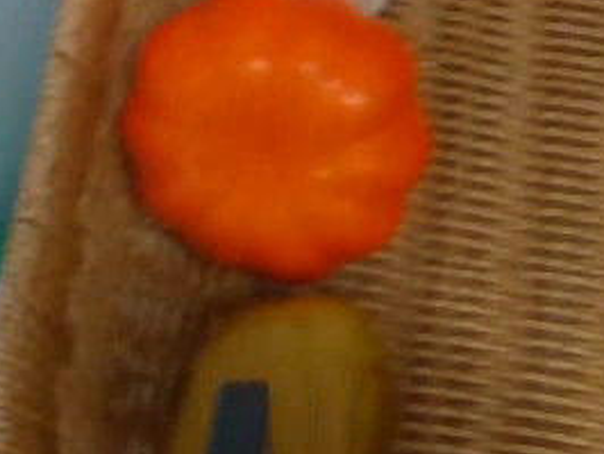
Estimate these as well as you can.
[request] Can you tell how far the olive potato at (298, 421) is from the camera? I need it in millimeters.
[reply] 338
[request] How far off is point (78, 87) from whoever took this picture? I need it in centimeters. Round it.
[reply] 36
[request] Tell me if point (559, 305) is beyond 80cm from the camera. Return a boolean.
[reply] false
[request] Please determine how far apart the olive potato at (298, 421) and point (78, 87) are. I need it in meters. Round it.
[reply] 0.11
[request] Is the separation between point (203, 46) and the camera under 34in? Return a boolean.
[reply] true
